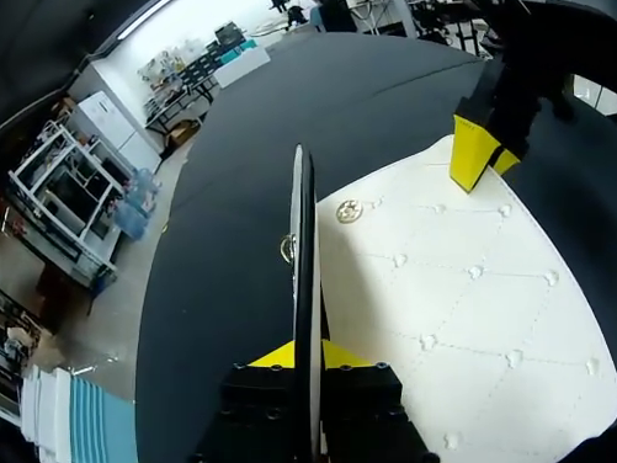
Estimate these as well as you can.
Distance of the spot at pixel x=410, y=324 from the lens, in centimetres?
Approximately 11.2 centimetres.
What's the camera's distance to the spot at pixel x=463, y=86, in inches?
Approximately 11.6 inches.
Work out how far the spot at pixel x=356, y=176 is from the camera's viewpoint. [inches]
Approximately 10.5 inches.
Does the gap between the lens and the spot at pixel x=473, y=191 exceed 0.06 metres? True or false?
True.
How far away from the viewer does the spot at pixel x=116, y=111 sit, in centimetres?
Approximately 350.5 centimetres.
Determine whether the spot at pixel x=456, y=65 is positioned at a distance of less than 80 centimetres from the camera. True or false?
True.
